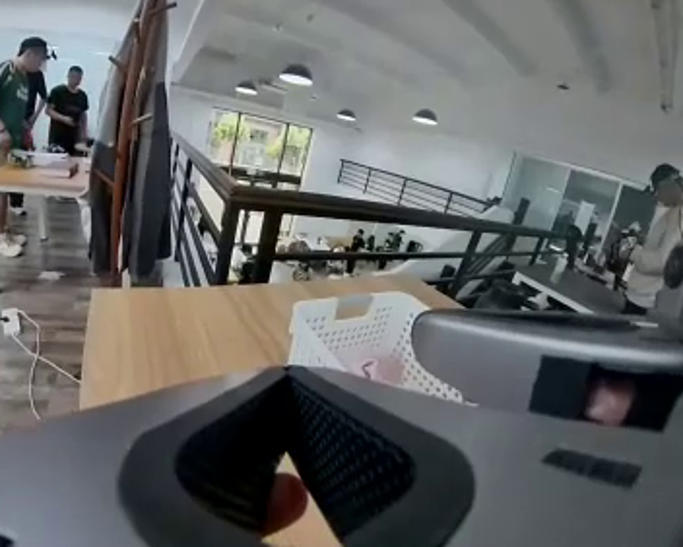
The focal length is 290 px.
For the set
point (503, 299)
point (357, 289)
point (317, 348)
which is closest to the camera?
point (317, 348)

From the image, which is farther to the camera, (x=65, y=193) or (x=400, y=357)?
(x=65, y=193)

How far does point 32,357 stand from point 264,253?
1.27 meters

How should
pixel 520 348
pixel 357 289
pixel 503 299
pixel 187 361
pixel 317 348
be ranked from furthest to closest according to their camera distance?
1. pixel 357 289
2. pixel 503 299
3. pixel 187 361
4. pixel 317 348
5. pixel 520 348

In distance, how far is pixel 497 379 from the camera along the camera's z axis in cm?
9.6

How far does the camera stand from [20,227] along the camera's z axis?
5.466 feet

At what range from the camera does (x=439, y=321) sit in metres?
0.12

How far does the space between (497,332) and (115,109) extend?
110.0cm

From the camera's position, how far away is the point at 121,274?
0.91 meters

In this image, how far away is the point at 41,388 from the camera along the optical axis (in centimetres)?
83.7

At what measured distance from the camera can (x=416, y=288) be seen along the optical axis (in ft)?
3.96

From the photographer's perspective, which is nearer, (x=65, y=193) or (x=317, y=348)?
(x=317, y=348)

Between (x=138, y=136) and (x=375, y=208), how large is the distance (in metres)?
0.96

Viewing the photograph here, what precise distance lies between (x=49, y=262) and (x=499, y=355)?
2610 mm

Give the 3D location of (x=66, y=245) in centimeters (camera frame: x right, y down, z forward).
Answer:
(-230.2, -15.6, 180.6)

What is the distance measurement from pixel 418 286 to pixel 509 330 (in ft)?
3.85

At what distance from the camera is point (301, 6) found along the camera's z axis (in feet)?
11.55

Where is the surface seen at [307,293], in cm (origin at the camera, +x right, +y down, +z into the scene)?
(-10.5, 6.5, 91.7)

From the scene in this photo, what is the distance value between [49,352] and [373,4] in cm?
545.6

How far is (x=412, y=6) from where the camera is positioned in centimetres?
327.3

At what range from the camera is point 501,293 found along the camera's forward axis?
77.4 centimetres

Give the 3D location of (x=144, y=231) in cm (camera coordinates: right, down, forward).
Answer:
(-72.7, -13.8, 91.9)

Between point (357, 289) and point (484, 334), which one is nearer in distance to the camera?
point (484, 334)
